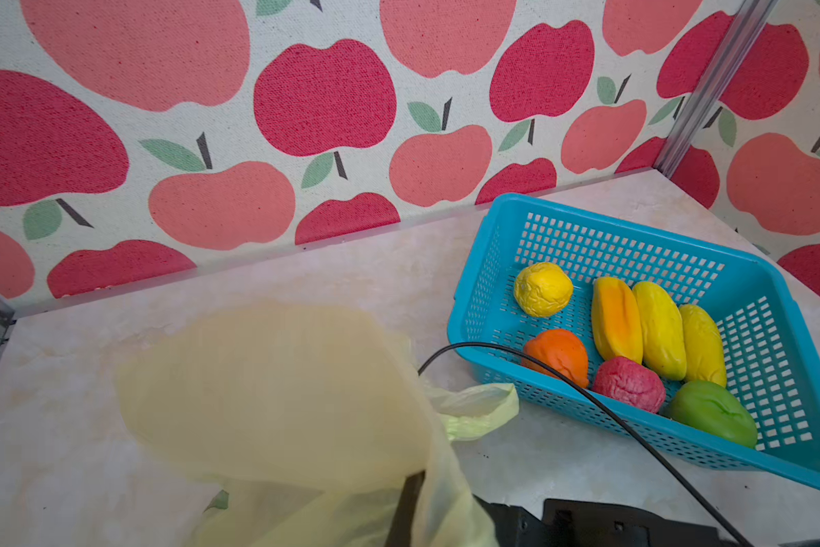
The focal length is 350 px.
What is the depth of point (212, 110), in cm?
41.7
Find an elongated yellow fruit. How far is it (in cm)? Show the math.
Location: (663, 343)
Endpoints: (654, 283), (668, 378)
Span in pixels = √((668 - 654)² + (378 - 283)²) = 96 px
Physical span ≈ 11.6 cm
Distance from the camera = focal length · physical span / span in pixels = 350 · 11.6 / 96 = 42.3 cm
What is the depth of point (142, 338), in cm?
44.7
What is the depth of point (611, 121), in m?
0.654
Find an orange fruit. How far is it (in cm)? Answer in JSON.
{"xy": [557, 347], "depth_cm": 38.0}
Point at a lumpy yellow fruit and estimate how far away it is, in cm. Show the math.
Location: (543, 285)
Endpoints: (523, 269), (561, 310)
Span in pixels = √((561 - 523)² + (310 - 269)²) = 56 px
Physical span ≈ 7.0 cm
Distance from the camera = focal length · physical span / span in pixels = 350 · 7.0 / 56 = 43.8 cm
